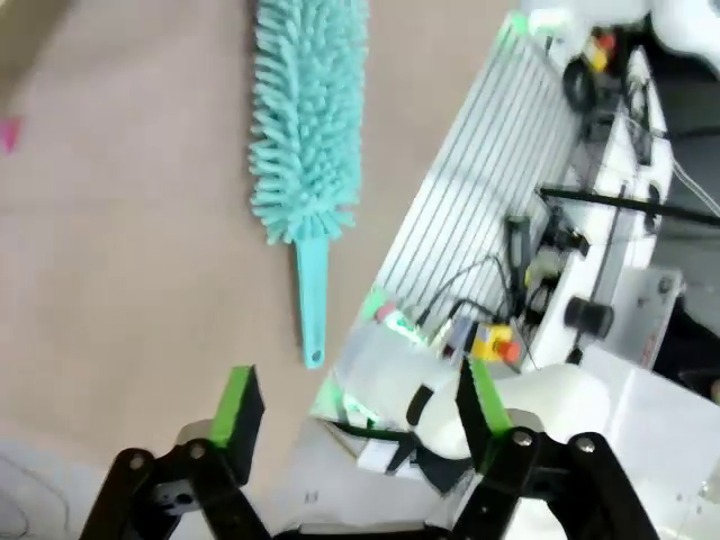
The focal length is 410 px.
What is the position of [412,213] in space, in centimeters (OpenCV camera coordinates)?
(8.5, -10.4, 66.4)

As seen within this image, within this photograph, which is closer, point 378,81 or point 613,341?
point 378,81

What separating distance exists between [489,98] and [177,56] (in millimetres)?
593

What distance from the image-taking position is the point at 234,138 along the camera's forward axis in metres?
0.343

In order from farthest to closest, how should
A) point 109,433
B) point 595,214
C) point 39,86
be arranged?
point 595,214 > point 109,433 > point 39,86

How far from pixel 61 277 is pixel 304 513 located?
181.9cm

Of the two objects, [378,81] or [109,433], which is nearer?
[109,433]

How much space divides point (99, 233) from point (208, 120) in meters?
0.136

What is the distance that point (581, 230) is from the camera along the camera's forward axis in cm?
82.8

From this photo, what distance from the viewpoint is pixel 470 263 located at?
77.2 cm

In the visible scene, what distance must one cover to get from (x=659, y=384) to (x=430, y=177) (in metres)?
0.570

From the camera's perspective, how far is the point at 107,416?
0.330 m

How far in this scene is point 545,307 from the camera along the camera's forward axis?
2.862 ft

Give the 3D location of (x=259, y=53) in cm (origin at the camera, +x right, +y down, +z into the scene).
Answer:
(-9.2, -20.1, 32.4)

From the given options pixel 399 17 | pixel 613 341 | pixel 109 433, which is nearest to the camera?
pixel 109 433

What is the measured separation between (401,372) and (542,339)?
0.445 metres

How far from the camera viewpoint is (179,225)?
335 millimetres

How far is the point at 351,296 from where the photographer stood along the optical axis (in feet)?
1.505

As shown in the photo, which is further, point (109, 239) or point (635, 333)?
point (635, 333)

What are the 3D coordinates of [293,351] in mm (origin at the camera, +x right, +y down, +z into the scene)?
(-73, 81, 433)

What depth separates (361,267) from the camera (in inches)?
17.99

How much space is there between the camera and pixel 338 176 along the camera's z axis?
0.372 m

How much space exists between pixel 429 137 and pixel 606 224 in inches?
26.63
